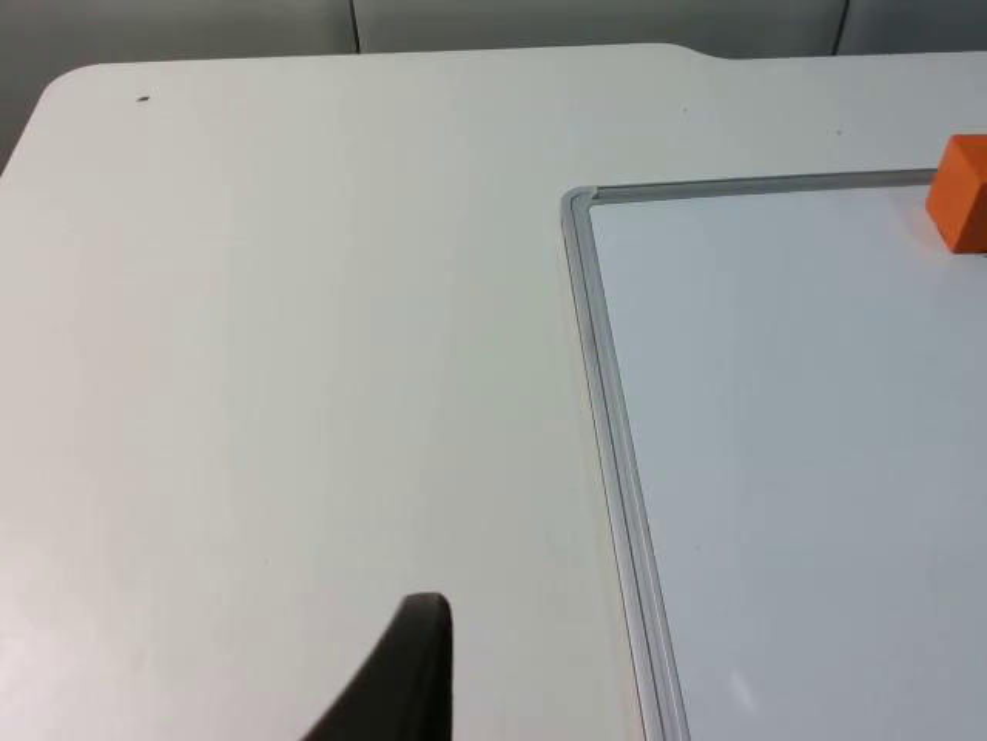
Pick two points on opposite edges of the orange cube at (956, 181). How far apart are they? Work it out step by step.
Physical span ≈ 6.7 cm
Edge pixels: (956, 135), (956, 252)
Span in pixels = 252 - 135 = 117 px
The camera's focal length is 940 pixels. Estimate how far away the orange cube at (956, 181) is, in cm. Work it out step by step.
Distance from the camera = focal length × physical span / span in pixels = 940 × 6.7 / 117 = 53.8 cm
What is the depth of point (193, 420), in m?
0.483
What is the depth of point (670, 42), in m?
0.790
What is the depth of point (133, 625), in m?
0.406
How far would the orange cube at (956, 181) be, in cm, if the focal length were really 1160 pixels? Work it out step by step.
Distance from the camera = focal length × physical span / span in pixels = 1160 × 6.7 / 117 = 66.4 cm
